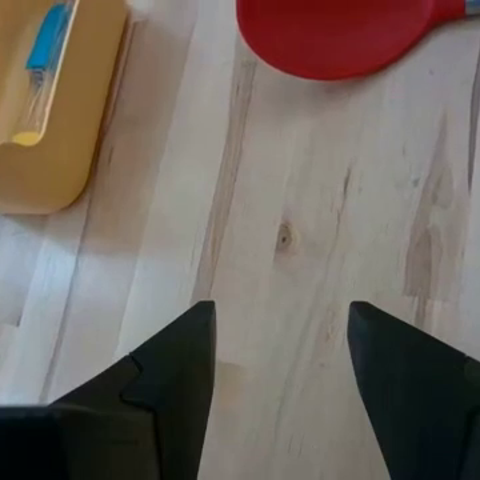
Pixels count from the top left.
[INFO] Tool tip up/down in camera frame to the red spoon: up
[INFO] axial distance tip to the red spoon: 0.144m
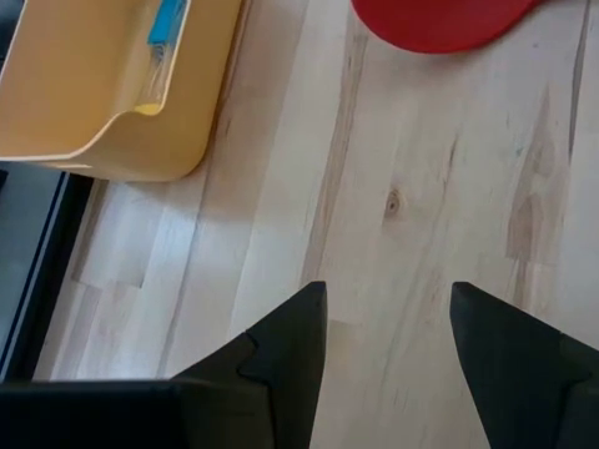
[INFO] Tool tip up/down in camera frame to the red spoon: up
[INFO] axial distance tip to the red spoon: 0.142m
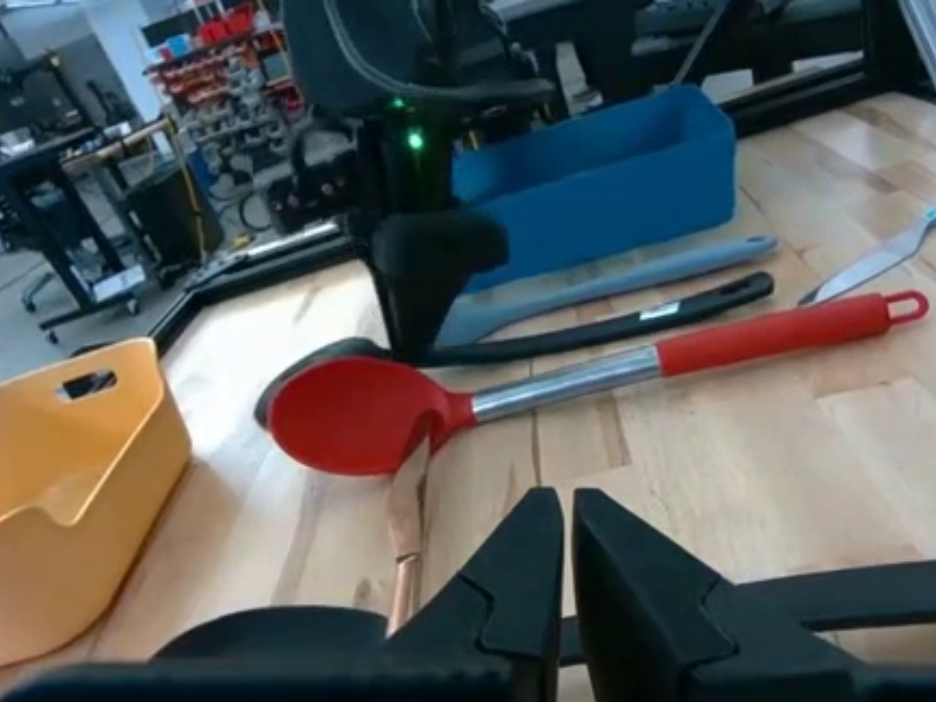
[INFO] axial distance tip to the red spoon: 0.259m
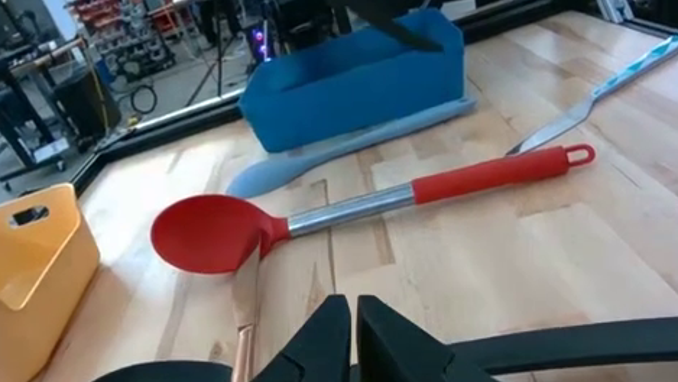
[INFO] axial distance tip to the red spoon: 0.261m
